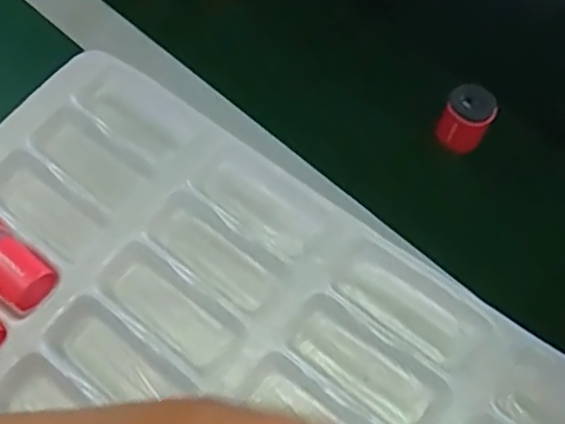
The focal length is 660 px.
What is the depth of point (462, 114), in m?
0.43
